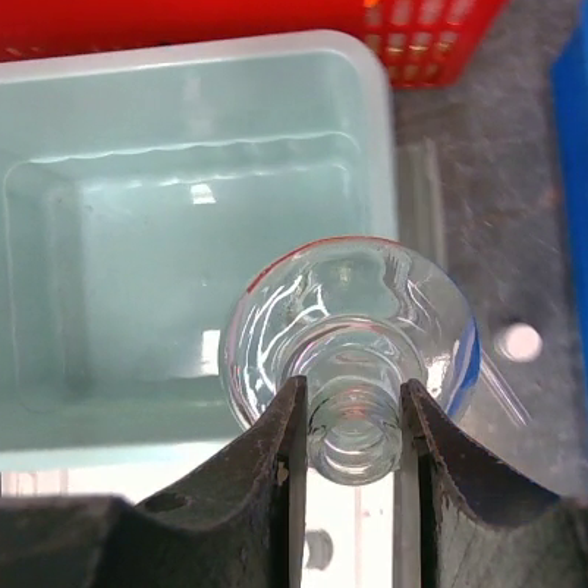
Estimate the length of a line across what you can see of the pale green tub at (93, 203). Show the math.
True size ≈ 20.8 cm
Edge pixels: (122, 53), (157, 457)
Apparent size = √((157 − 122)² + (457 − 53)²) = 406 px
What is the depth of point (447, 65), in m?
0.38
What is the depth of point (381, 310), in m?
0.18
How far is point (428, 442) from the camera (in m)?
0.10
